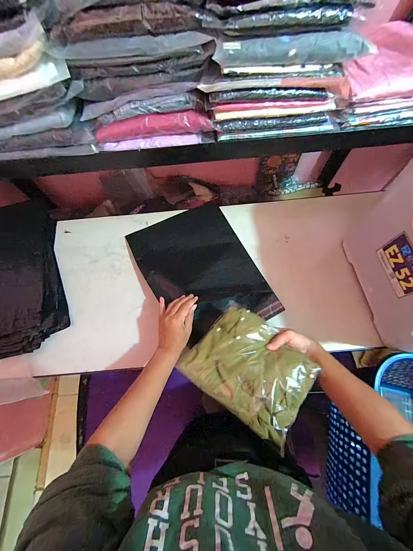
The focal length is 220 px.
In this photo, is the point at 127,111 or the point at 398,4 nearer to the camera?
the point at 127,111

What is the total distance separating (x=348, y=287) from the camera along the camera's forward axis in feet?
1.990

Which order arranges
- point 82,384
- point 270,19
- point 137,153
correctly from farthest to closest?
1. point 82,384
2. point 137,153
3. point 270,19

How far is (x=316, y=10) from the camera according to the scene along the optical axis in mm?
351

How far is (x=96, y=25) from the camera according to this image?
351mm

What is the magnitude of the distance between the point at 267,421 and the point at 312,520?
0.484ft

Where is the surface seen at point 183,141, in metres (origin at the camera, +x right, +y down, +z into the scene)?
(-0.052, -0.305, 0.512)

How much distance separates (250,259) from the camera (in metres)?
0.620

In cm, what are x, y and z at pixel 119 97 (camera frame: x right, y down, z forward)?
(-17.1, -35.0, 44.0)

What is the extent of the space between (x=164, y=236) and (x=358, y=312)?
55.9cm

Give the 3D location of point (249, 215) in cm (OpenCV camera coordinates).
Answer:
(12.7, -17.7, 66.5)

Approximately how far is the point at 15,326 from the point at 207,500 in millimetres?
585

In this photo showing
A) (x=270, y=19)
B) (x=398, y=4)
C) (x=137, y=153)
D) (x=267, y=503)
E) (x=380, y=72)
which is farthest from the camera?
(x=137, y=153)

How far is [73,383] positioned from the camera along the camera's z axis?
1.205 m

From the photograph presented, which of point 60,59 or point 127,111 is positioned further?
point 127,111

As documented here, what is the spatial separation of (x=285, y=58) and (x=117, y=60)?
0.973 feet

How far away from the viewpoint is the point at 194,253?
620 millimetres

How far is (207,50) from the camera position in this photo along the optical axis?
391 mm

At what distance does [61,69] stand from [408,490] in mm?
775

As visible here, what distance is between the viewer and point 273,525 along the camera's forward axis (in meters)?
0.240

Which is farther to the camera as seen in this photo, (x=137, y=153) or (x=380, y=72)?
(x=137, y=153)

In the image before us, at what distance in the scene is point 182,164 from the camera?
110.9 cm

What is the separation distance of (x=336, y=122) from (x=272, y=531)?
2.295 feet
